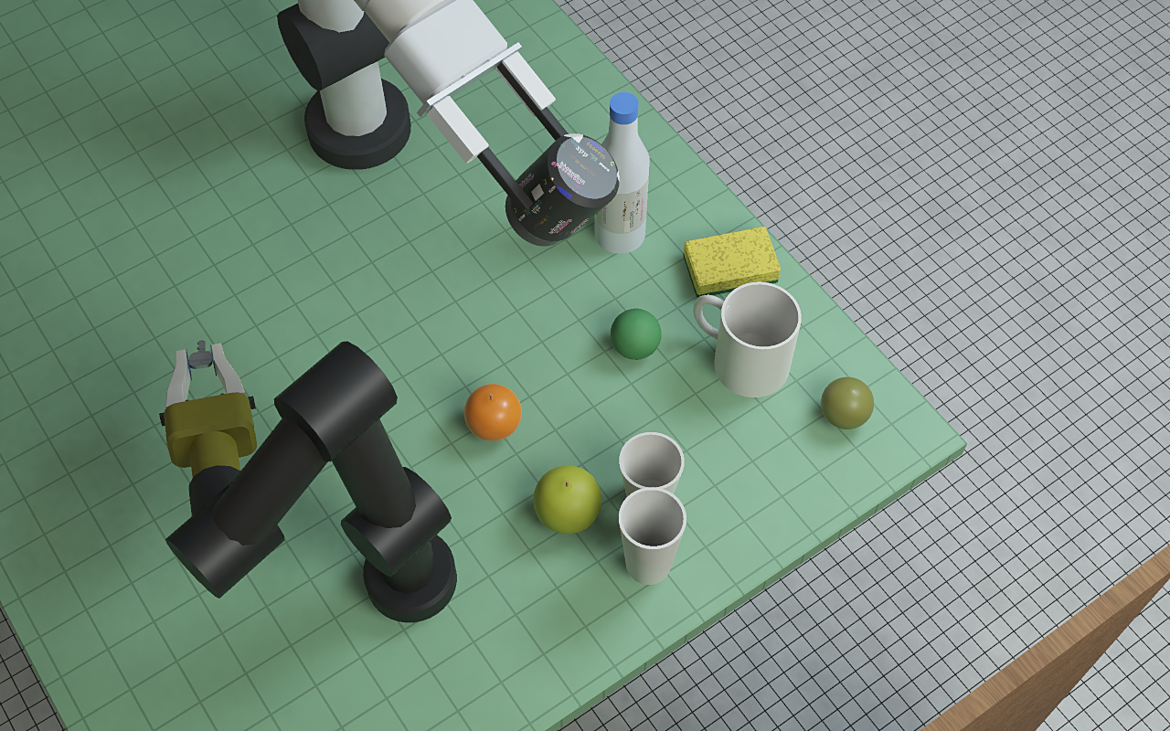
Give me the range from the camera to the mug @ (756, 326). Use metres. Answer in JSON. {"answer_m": 1.65}
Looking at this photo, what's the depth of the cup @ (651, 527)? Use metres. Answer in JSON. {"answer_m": 1.50}
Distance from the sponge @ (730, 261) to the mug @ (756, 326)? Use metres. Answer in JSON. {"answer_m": 0.09}
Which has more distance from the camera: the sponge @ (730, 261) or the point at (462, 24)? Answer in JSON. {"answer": "sponge @ (730, 261)"}
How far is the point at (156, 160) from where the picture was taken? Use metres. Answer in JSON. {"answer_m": 1.80}
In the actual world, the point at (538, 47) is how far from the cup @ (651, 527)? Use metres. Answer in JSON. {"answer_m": 0.70}
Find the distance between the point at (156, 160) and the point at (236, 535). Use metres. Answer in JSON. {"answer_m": 0.68}
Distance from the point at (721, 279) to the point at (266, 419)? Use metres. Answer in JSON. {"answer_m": 0.53}
